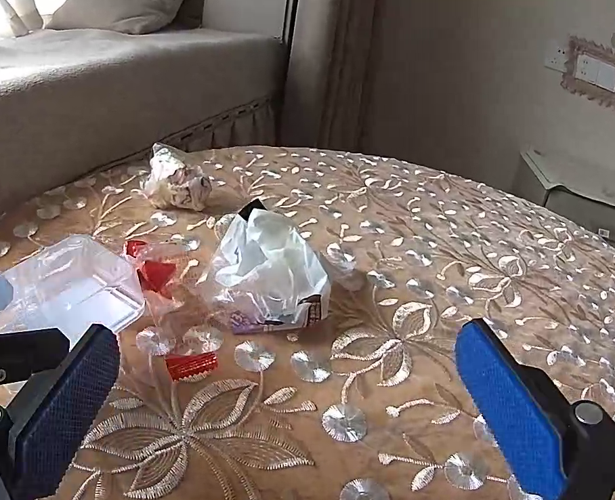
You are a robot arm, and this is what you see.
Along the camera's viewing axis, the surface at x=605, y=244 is 18 in out.
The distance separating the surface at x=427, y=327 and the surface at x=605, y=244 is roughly 14 in.
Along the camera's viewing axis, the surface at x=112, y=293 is 8 in out.
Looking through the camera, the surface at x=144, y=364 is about 9 in away.
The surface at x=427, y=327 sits 11 in from the camera.
